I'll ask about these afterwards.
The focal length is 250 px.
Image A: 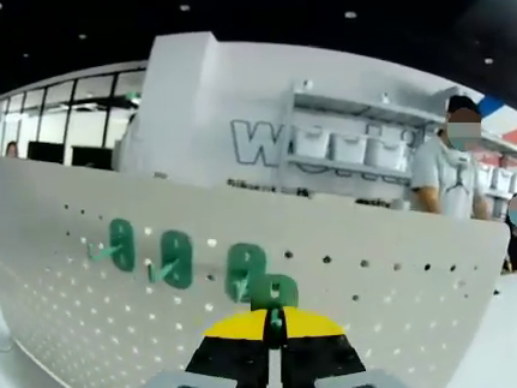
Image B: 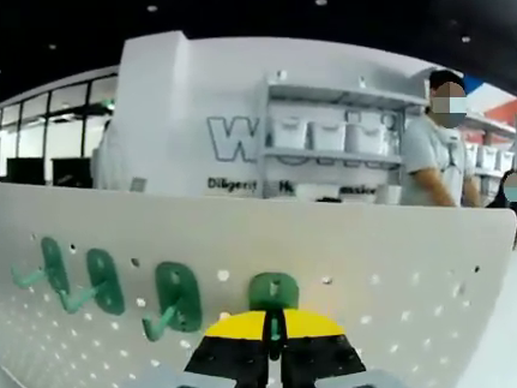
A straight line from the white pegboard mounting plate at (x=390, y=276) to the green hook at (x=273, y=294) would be 6.2 cm long.
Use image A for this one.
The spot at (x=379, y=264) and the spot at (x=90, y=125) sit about 446.4 cm from each other.
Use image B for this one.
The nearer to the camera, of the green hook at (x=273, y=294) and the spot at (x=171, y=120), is the green hook at (x=273, y=294).
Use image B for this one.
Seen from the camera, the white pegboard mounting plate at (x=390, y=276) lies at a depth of 11.6 cm.
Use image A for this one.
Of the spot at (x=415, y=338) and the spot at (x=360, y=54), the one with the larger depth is the spot at (x=360, y=54).
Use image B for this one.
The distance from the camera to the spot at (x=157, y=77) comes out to 230.6 cm.
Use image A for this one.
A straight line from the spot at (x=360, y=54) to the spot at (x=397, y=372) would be 295.3 cm long.
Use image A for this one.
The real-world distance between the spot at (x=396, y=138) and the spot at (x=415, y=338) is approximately 274.9 cm.
